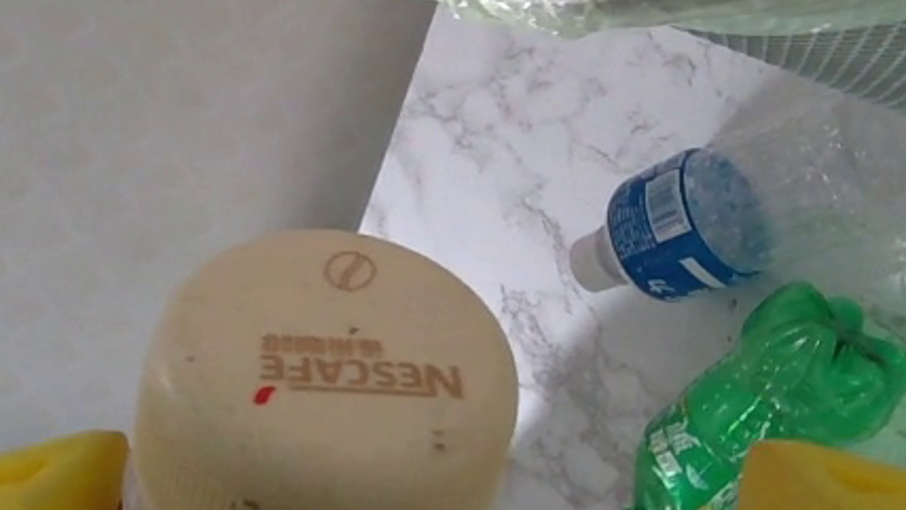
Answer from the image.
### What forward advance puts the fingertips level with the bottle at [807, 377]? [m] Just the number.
0.18

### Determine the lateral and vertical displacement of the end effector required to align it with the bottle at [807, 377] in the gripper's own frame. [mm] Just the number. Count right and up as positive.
[138, -134]

